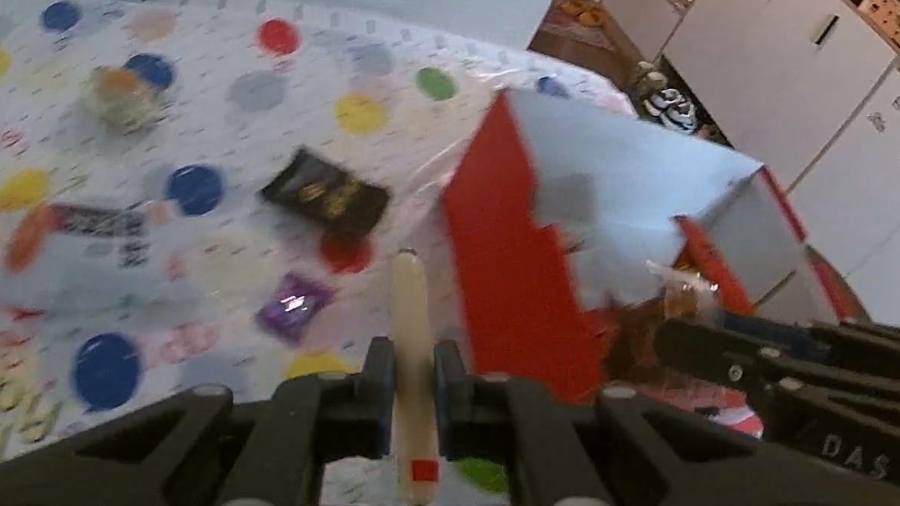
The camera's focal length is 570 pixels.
What is the longest measurement of the black packet? [centimeters] Use a full sentence.
Answer: Taking its longest dimension, the black packet measures about 7.2 centimetres.
What's nearer the camera in this picture, the black packet or the box near (562, 196)? Use a full sentence.
Answer: Between the black packet and the box near (562, 196), the one closer to the camera is the black packet.
What's the depth of the purple candy in this frame? [centimeters] Use a full sentence.
Answer: The range from the camera to the purple candy is 32.6 centimetres.
